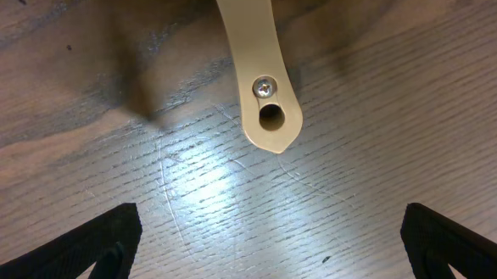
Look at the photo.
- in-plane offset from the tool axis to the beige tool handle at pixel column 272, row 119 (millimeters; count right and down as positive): [+1, -26]
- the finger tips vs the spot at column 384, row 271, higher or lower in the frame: higher
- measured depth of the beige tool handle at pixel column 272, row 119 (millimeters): 114
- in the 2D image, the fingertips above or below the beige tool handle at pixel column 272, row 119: below
